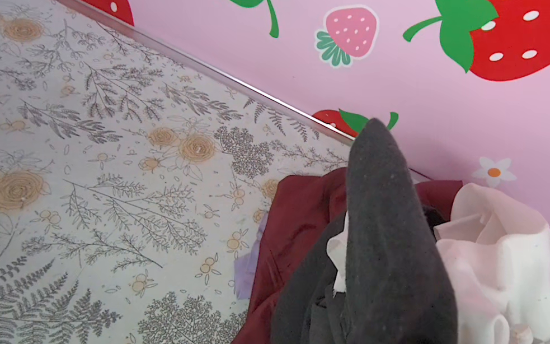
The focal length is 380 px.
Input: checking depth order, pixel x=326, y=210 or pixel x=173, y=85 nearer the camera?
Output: Pixel x=326, y=210.
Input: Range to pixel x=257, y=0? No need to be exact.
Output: Approx. 49 centimeters.
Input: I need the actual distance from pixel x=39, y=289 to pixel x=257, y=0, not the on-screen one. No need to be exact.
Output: Approx. 36 centimeters.
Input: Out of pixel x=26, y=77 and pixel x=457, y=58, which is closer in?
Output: Pixel x=457, y=58.
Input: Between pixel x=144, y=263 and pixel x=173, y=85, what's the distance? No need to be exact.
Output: Approx. 23 centimeters.
